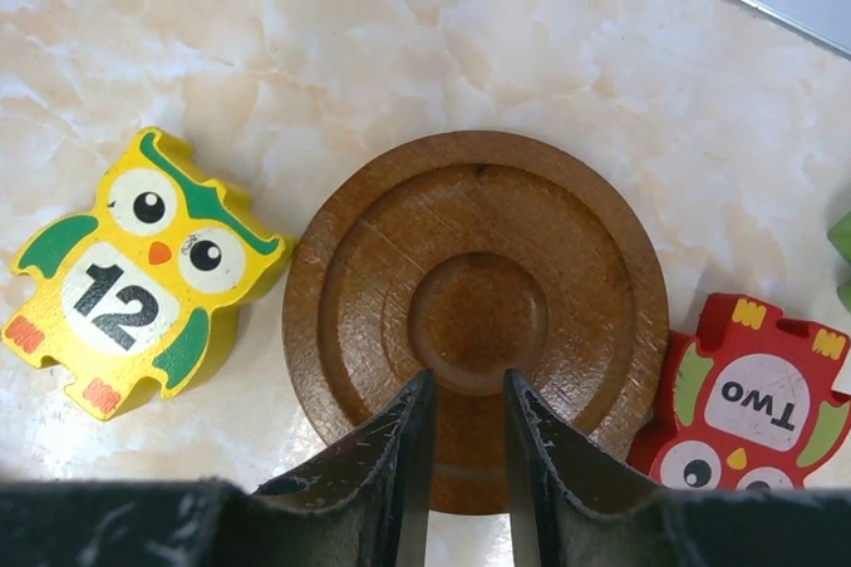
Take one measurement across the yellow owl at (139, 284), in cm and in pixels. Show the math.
Real span ≈ 6.4 cm
Endpoints: (65, 368), (226, 187)
Span in pixels = √((226 - 65)² + (368 - 187)²) = 242 px
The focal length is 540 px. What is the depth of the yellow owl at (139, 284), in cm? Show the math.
Distance = focal length × real span / span in pixels = 540 × 6.4 / 242 = 14.3 cm
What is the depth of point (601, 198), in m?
0.15
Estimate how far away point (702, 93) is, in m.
0.16
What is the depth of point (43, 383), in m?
0.16
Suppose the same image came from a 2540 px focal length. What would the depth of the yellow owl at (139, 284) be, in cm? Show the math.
Distance = focal length × real span / span in pixels = 2540 × 6.4 / 242 = 67.2 cm
